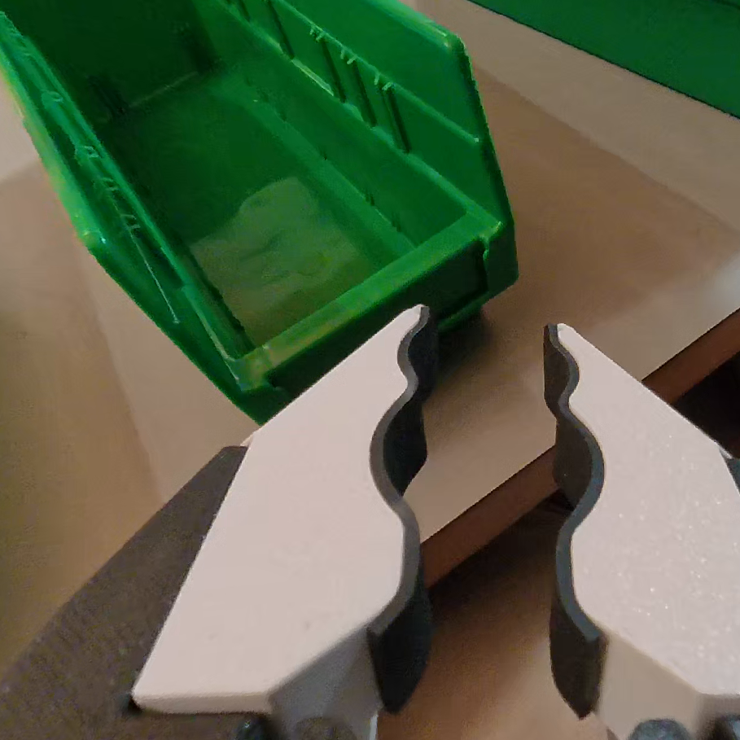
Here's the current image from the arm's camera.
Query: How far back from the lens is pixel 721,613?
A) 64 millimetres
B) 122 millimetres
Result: A
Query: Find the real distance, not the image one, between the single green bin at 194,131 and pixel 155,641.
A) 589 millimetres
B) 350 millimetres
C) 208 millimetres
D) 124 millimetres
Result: B
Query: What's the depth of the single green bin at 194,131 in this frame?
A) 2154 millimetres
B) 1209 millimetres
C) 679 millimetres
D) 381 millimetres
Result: D
